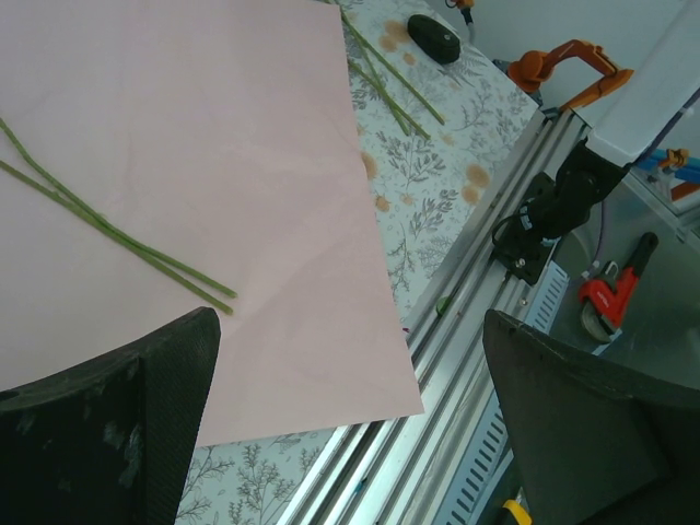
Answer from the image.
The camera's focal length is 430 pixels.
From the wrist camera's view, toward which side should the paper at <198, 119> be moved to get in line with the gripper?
Right
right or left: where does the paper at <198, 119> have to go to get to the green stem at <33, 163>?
Left
